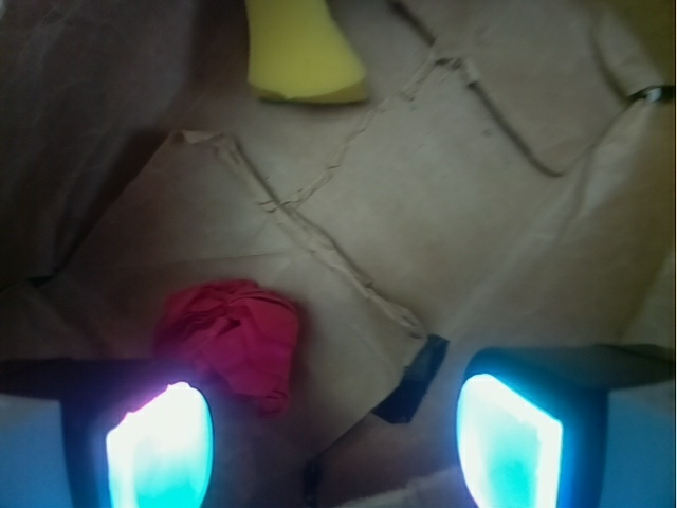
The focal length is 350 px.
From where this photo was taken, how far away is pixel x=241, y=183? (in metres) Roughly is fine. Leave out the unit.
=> 0.17
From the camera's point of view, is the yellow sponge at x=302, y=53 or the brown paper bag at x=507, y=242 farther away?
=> brown paper bag
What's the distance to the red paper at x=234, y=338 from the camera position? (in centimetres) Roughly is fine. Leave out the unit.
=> 14
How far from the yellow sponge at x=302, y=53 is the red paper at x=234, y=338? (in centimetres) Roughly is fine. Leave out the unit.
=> 11
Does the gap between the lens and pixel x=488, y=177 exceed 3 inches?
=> yes
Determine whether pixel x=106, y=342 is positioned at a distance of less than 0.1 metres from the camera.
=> no
